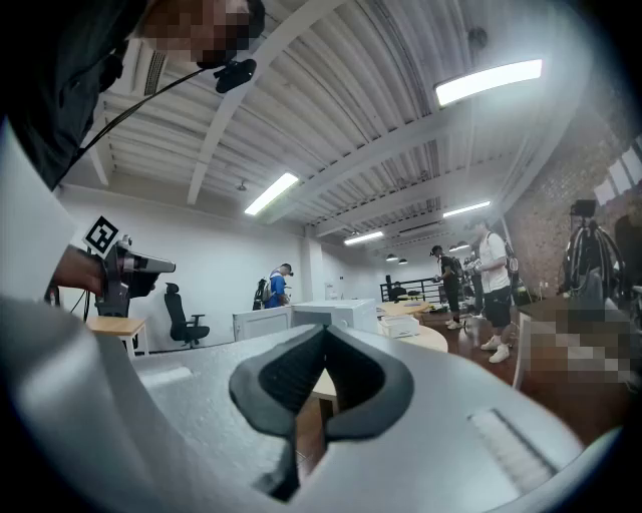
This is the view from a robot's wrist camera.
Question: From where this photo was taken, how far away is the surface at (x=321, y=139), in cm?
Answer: 167

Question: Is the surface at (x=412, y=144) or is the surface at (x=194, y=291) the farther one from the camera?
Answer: surface at (x=194, y=291)

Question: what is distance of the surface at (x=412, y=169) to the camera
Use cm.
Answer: 222

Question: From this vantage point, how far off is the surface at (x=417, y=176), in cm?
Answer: 238

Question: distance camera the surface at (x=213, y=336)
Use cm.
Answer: 211

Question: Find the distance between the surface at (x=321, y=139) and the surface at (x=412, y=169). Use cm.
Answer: 165

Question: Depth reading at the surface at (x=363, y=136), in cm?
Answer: 164

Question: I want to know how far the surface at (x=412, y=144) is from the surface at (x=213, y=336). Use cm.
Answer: 415

